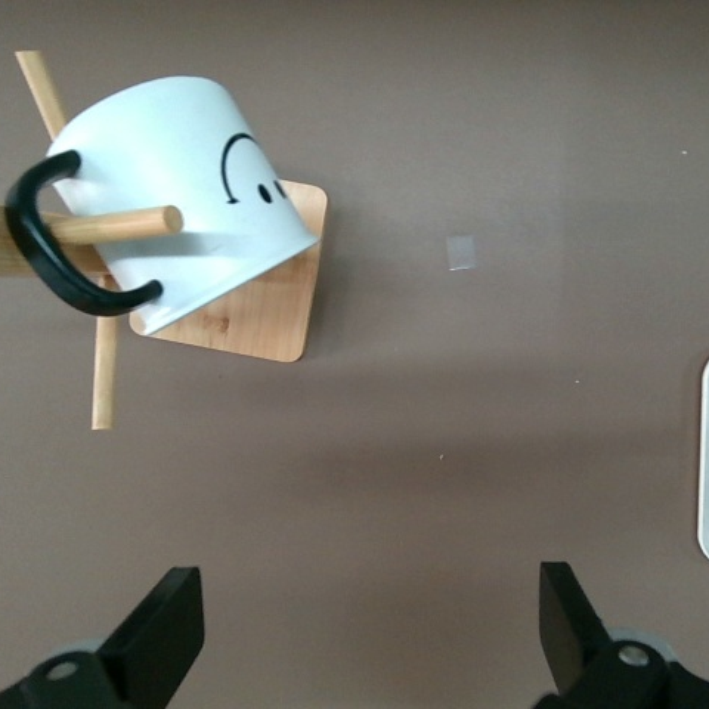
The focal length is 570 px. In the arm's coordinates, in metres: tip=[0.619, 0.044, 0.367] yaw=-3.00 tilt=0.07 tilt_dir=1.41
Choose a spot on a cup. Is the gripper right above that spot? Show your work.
Cup: pixel (167, 141)
Going straight down, the gripper lands at: (408, 365)
Gap right in the image ≈ -0.085 m
Gap up in the image ≈ 0.139 m
Image right, in the arm's axes = (cos(yaw), sin(yaw)) = (cos(-3.00), sin(-3.00)) = (-0.990, -0.141)
Image up, in the arm's axes = (-sin(yaw), cos(yaw)) = (0.141, -0.990)
Move = gap right × image right + gap up × image up = -0.085 × (-0.990, -0.141) + 0.139 × (0.141, -0.990) = (0.104, -0.126) m
Target = tip + move = (0.619, 0.044) + (0.104, -0.126) = (0.723, -0.082) m
Distance to move = √(0.104² + (-0.126)²) = 0.163 m
Lined up (within 0.02 m)? 0.163 ≥ 0.02, so no
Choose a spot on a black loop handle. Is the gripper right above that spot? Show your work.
Black loop handle: pixel (30, 232)
Going straight down, the gripper lands at: (408, 365)
Gap right in the image ≈ -0.124 m
Gap up in the image ≈ 0.103 m
Image right, in the arm's axes = (cos(yaw), sin(yaw)) = (cos(-3.00), sin(-3.00)) = (-0.990, -0.141)
Image up, in the arm's axes = (-sin(yaw), cos(yaw)) = (0.141, -0.990)
Move = gap right × image right + gap up × image up = -0.124 × (-0.990, -0.141) + 0.103 × (0.141, -0.990) = (0.137, -0.084) m
Target = tip + move = (0.619, 0.044) + (0.137, -0.084) = (0.756, -0.040) m
Distance to move = √(0.137² + (-0.084)²) = 0.161 m
Lined up (within 0.02 m)? 0.161 ≥ 0.02, so no
